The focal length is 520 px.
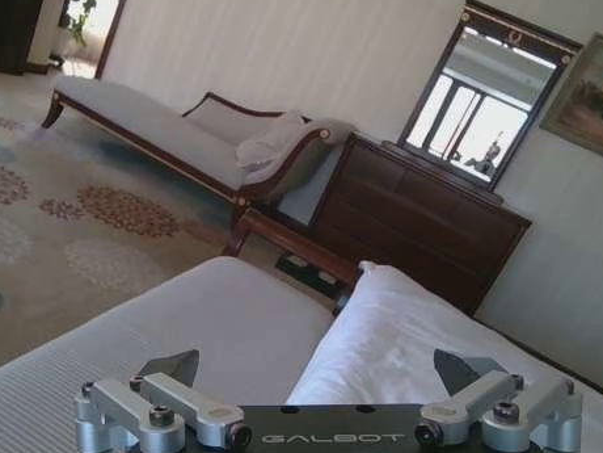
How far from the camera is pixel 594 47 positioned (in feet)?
10.179

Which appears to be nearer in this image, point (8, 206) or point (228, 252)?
point (228, 252)

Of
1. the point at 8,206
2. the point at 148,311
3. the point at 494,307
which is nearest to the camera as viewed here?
the point at 148,311

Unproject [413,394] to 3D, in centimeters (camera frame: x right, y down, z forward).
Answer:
(22.6, 34.0, 104.1)

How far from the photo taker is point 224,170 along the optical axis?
10.227 ft

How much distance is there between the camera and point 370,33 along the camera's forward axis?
11.369 feet

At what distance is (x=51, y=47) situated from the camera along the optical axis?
15.364 ft

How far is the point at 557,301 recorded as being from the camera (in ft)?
11.056

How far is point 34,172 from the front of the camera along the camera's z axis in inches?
106.69

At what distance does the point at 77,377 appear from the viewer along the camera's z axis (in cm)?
90.1

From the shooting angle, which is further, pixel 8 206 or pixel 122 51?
pixel 122 51

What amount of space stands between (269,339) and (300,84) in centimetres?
263.5

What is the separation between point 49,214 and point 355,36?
2255mm

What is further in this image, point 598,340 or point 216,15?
point 216,15

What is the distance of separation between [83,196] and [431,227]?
6.470ft

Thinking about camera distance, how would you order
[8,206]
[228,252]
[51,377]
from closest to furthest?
[51,377], [228,252], [8,206]

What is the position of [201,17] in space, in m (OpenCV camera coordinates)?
(-0.730, -1.512, 3.767)

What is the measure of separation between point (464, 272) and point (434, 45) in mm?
1467

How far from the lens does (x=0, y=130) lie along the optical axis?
302.8 centimetres

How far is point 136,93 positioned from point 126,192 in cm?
111.7

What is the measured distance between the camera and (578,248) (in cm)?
329.4

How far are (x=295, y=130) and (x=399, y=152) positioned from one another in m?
0.657

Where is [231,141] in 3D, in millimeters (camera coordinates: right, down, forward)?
(-495, -598, 3645)
